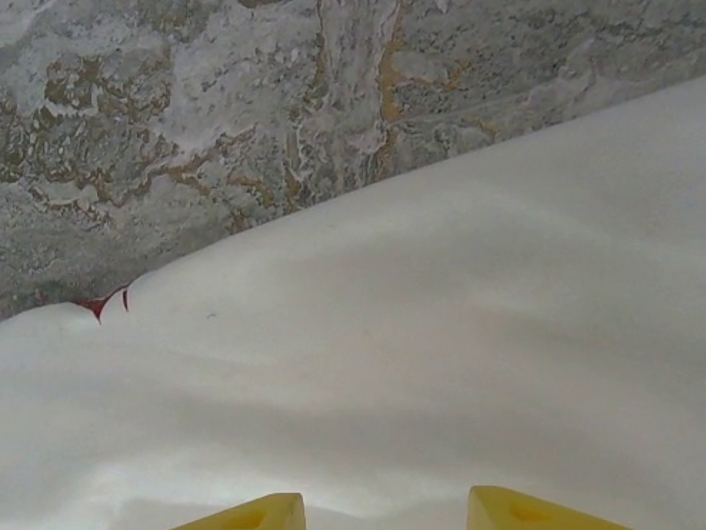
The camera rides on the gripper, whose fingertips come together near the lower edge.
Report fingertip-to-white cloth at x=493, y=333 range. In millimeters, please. 54 mm.
